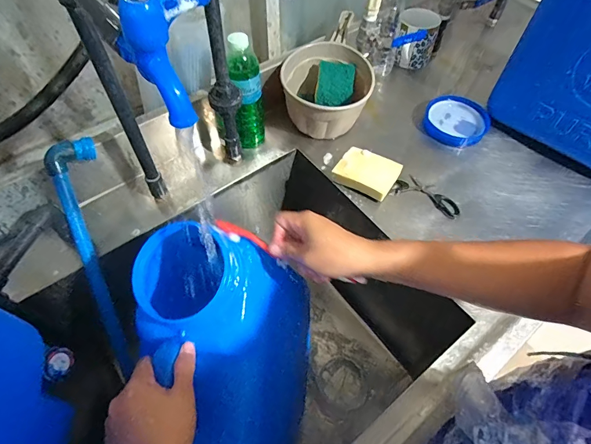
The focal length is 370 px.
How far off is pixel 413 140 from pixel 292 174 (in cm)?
25.1

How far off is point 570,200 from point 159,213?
73.1 centimetres

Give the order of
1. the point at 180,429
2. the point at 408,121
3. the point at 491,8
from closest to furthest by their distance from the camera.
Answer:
the point at 180,429, the point at 408,121, the point at 491,8

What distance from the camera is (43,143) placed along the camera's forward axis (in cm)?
65.5

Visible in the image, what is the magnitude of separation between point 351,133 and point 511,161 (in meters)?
0.310

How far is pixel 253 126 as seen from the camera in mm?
665

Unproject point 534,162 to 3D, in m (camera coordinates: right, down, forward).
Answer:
(0.459, -0.115, 0.701)

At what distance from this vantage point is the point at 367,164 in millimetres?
638

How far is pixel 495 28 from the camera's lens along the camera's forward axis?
1003 mm

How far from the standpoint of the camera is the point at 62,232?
21.60 inches

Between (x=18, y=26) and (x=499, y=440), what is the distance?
0.738m

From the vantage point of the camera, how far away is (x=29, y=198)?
1.820 feet

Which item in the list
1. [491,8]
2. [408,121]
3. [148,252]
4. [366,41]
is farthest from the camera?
[491,8]

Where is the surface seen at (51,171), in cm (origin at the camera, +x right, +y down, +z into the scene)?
(-34.7, -7.2, 52.0)

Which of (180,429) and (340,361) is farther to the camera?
(340,361)

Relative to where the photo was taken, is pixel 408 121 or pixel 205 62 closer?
pixel 205 62

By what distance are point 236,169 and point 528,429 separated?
1.895 feet

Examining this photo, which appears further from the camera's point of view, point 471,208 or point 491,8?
point 491,8

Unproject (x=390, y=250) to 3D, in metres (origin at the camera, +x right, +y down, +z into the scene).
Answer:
(0.097, 0.029, 0.376)

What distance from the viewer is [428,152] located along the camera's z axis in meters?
0.708

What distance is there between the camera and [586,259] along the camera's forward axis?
34.8cm

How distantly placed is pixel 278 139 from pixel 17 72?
0.432m

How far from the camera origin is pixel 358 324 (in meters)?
0.866
